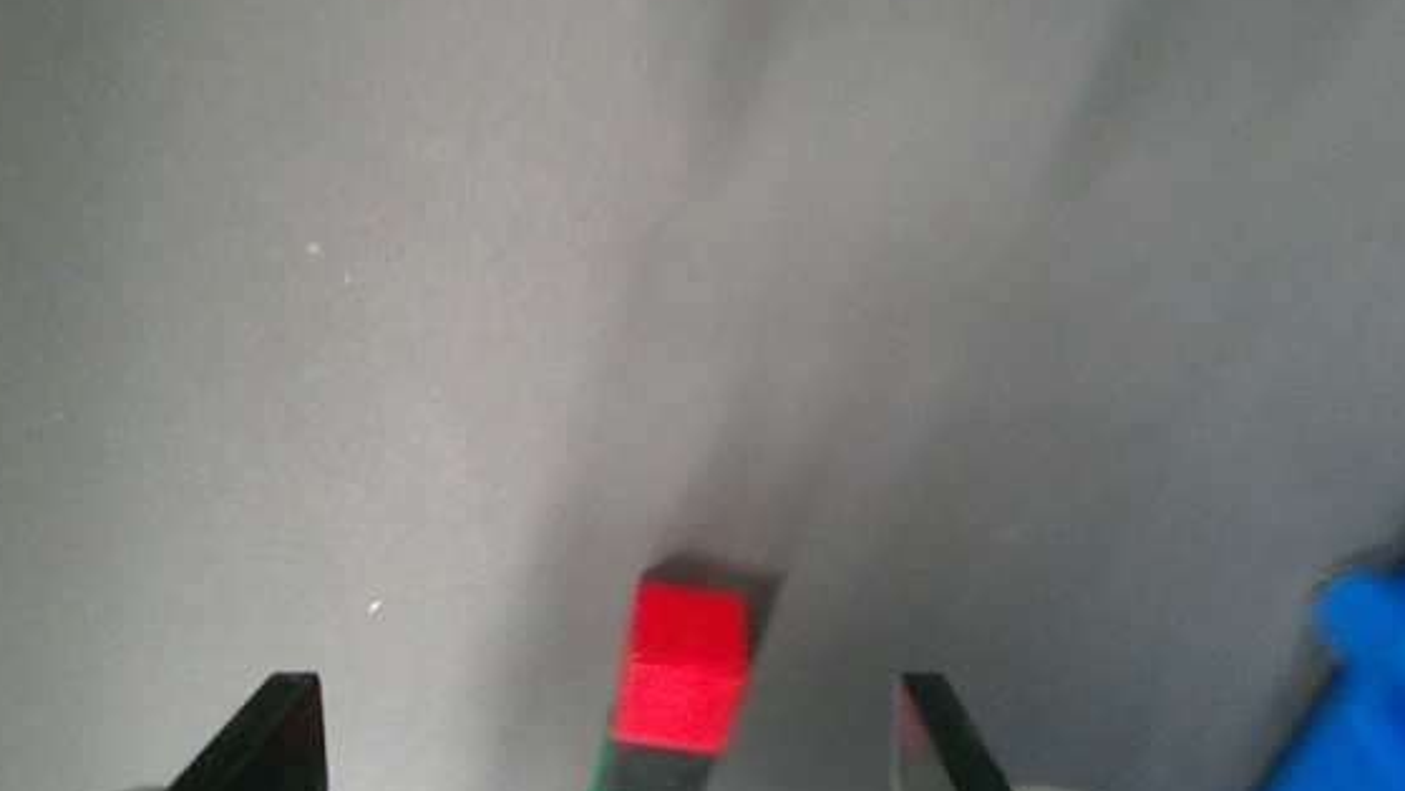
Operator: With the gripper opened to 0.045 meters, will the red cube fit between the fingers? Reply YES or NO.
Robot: YES
